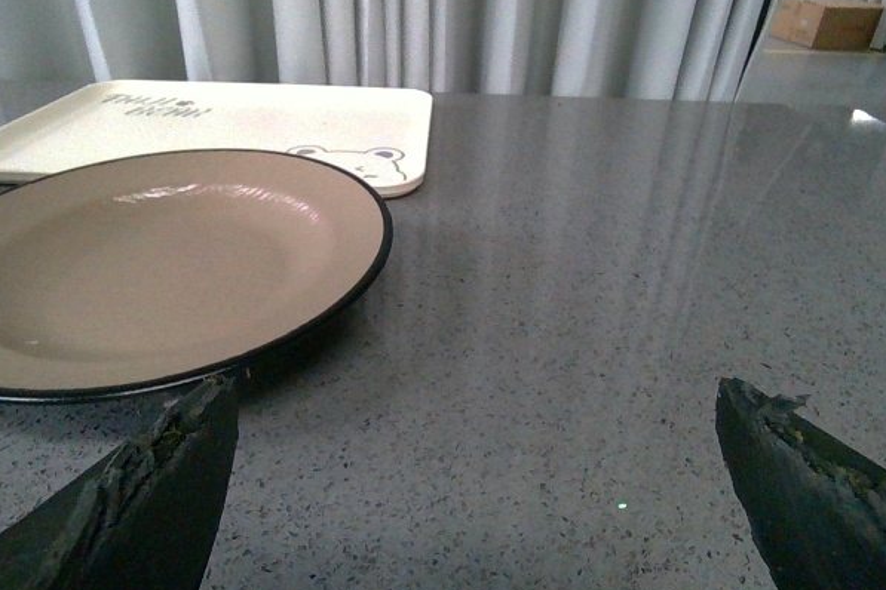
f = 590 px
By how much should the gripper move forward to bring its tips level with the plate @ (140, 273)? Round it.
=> Roughly 20 cm ahead of the tips.
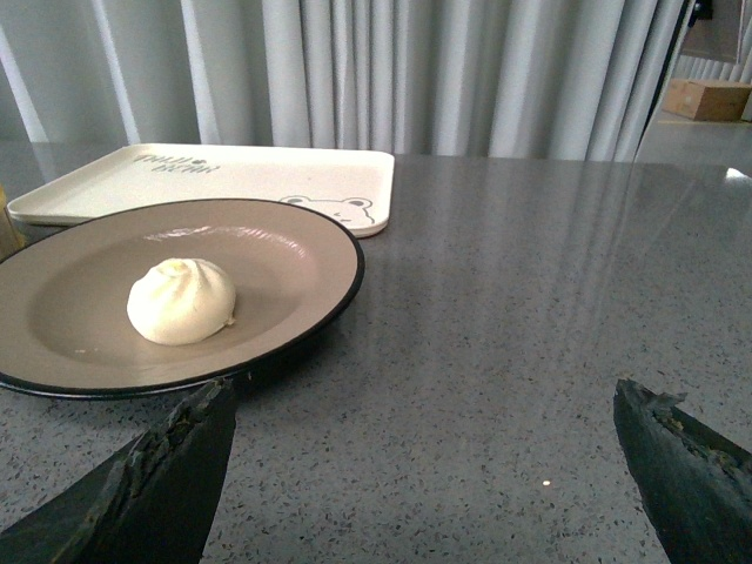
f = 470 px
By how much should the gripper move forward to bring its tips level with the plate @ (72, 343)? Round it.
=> Roughly 13 cm ahead of the tips.
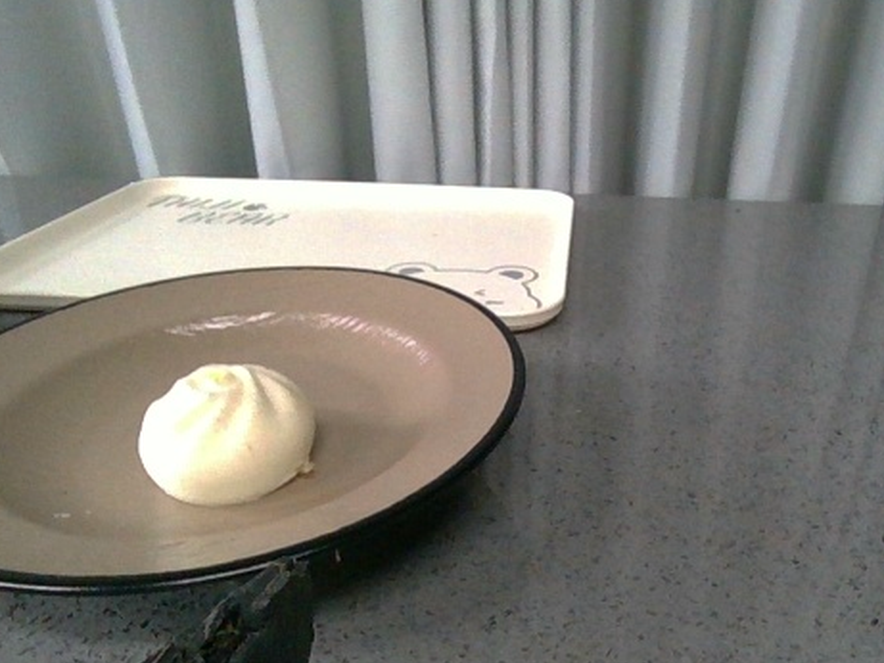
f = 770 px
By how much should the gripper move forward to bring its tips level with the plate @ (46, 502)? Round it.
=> Roughly 13 cm ahead of the tips.
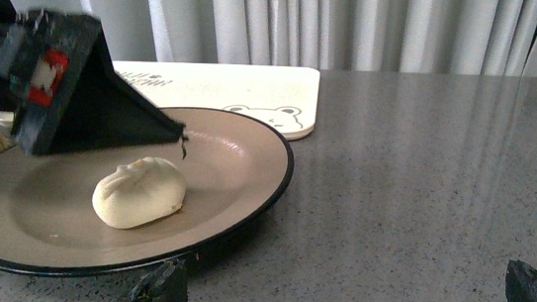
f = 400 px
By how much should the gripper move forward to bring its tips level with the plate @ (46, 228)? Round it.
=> Roughly 13 cm ahead of the tips.
